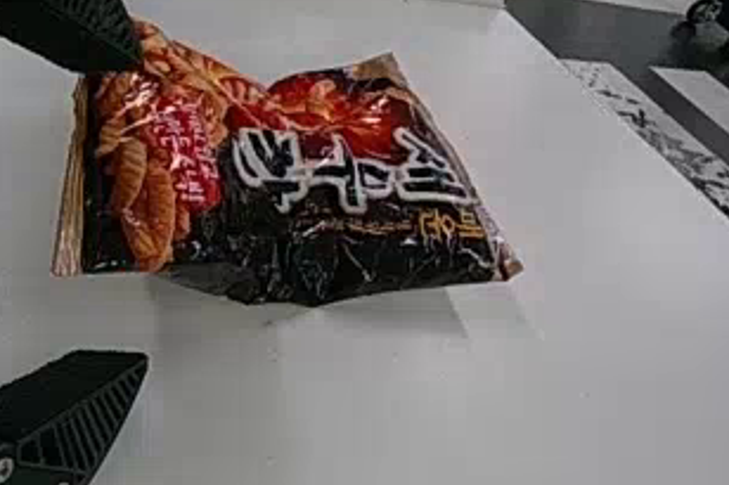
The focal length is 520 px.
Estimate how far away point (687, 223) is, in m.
0.377
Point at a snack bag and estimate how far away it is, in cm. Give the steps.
Position in the image: (285, 192)
Edges: (71, 146), (477, 200)
Size in the image = √((477 − 71)² + (200 − 146)²) = 410 px
Physical size ≈ 18.0 cm
Depth = focal length × physical size ÷ size in the image = 520 × 18.0 ÷ 410 = 22.8 cm
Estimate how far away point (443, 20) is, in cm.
51.7
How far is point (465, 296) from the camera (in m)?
0.269
